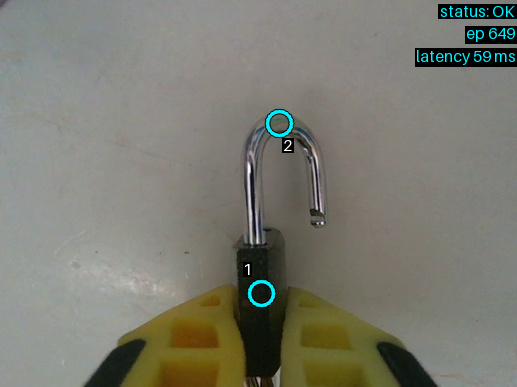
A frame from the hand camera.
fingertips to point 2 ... 5.3 centimetres.
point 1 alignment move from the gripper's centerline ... Left 0.0 centimetres / up 1.8 centimetres.
